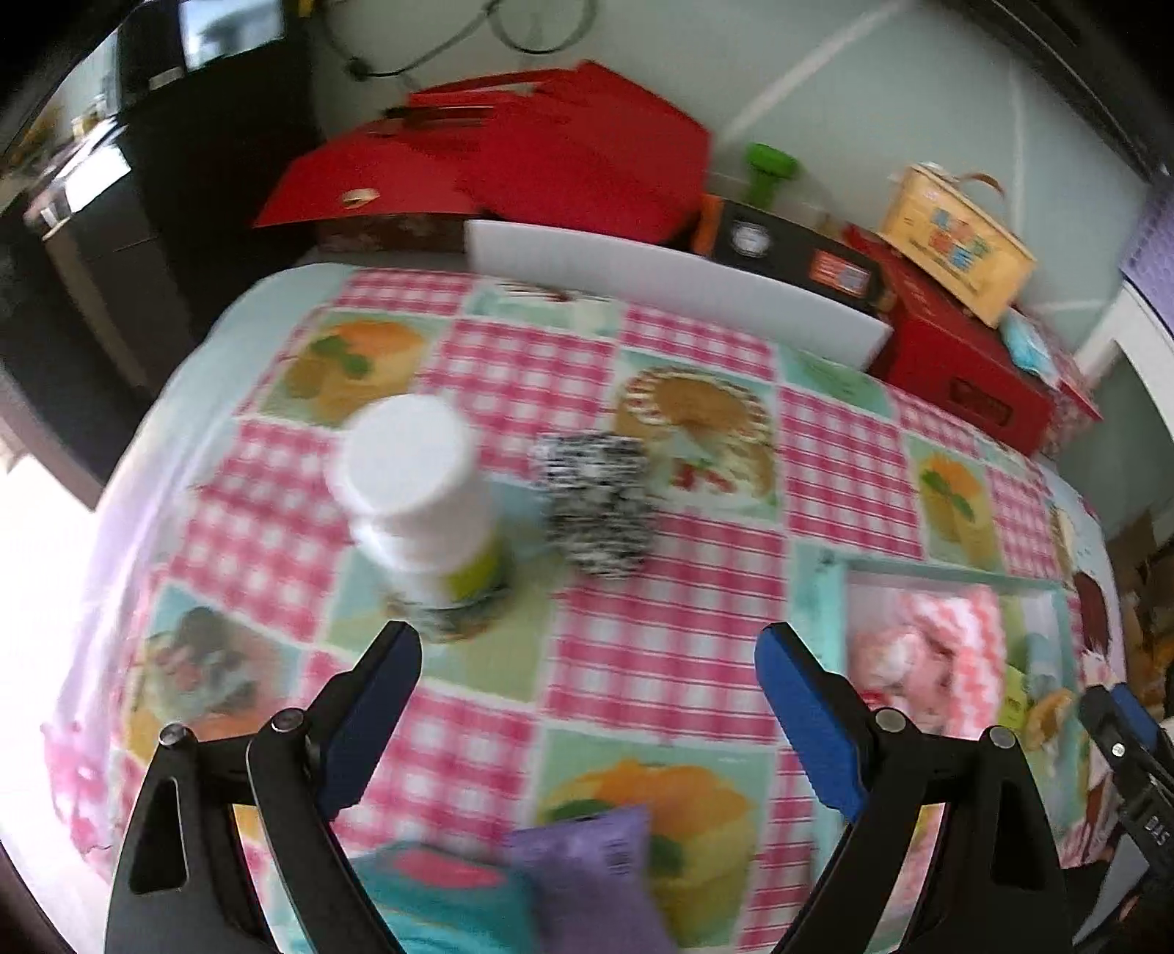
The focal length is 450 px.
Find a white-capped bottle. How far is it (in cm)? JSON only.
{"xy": [419, 500], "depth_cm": 13.1}
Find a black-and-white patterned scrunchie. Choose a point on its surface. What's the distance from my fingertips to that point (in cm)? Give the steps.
Where the fingertips would meet: pixel (584, 622), depth ≈ 13.1 cm
Black-and-white patterned scrunchie: pixel (598, 507), depth ≈ 20.8 cm
Ahead = object depth - fingertip depth = 20.8 - 13.1 = 7.7 cm
Right of the fingertips ≈ 0.6 cm
Down from the fingertips ≈ -3.4 cm
Distance = √(ahead² + right² + down²) = √(7.7² + 0.6² + (-3.4)²) = 8.4 cm
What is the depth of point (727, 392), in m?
0.298
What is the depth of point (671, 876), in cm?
15.6
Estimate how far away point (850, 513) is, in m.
0.263
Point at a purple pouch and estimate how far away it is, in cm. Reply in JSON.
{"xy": [588, 872], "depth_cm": 14.6}
